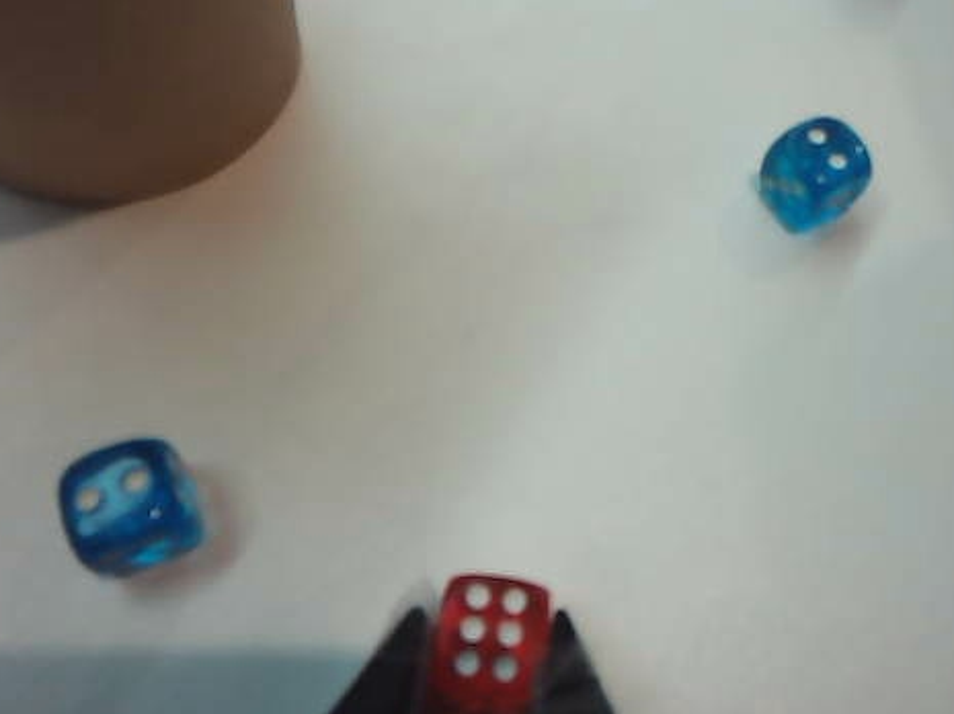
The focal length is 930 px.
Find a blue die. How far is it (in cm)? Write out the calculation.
Position in the image: (128, 497)
Edges: (109, 446), (149, 566)
Size in pixels = √((149 - 109)² + (566 - 446)²) = 126 px
Physical size ≈ 1.4 cm
Distance = focal length · physical size / size in pixels = 930 · 1.4 / 126 = 10.3 cm
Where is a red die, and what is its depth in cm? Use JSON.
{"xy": [491, 632], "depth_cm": 9.7}
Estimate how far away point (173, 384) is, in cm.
12.0
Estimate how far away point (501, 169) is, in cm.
14.0
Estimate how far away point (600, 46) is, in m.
0.153
